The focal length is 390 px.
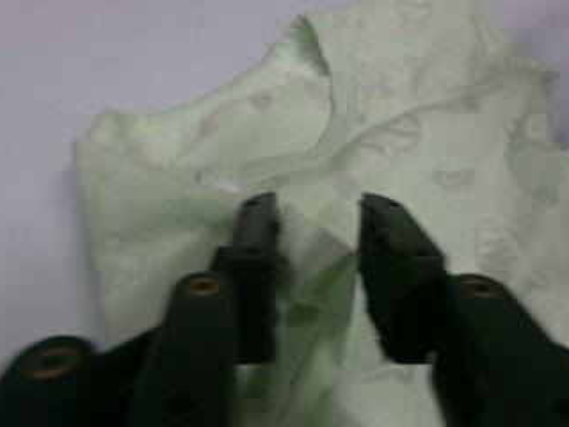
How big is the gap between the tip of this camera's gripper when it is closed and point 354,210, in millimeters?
25

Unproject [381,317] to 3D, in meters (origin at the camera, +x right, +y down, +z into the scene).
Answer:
(0.021, 0.023, 0.085)

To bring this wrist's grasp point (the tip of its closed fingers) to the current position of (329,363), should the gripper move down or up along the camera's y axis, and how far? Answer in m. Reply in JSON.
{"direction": "down", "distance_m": 0.038}

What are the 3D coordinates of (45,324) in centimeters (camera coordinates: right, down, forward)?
(-7.2, 3.4, 11.5)

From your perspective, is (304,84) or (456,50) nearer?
(304,84)

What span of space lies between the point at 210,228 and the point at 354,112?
3.46 inches

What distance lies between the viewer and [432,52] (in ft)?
0.64

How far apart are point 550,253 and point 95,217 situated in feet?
0.52

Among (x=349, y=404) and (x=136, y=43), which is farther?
(x=136, y=43)

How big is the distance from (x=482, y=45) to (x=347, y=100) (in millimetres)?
96

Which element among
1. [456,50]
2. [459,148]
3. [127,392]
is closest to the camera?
[127,392]

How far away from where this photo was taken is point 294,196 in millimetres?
128

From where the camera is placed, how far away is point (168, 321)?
0.06 metres

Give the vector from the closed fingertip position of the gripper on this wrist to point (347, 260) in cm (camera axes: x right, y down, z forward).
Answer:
(1.0, 0.6, 0.1)

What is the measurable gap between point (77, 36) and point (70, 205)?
0.278ft

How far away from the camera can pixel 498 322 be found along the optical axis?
62mm

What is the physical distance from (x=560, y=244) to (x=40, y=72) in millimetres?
216

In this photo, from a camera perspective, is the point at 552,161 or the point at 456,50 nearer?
the point at 552,161

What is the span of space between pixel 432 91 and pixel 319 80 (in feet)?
0.17

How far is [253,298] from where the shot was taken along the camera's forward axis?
7.5 centimetres

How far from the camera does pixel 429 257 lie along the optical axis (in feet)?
0.24

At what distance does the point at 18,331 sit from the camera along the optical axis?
11.4 cm

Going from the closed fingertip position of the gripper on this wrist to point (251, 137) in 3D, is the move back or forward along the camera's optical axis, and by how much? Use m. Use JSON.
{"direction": "forward", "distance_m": 0.036}

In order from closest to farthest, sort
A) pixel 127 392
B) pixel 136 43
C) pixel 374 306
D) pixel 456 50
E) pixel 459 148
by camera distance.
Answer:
pixel 127 392, pixel 374 306, pixel 459 148, pixel 136 43, pixel 456 50

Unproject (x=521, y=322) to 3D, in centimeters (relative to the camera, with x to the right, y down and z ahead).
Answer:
(3.8, 1.7, 6.1)

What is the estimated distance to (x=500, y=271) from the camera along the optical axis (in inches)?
5.48

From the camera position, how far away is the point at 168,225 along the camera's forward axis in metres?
0.12
